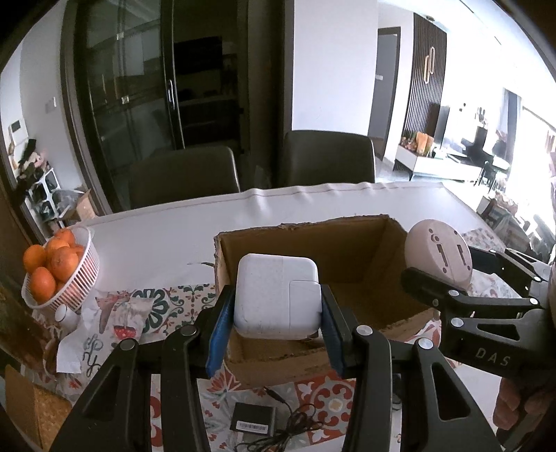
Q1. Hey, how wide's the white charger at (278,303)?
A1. 43 millimeters

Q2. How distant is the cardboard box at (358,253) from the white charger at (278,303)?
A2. 221 millimeters

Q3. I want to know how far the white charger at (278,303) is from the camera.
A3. 100 millimeters

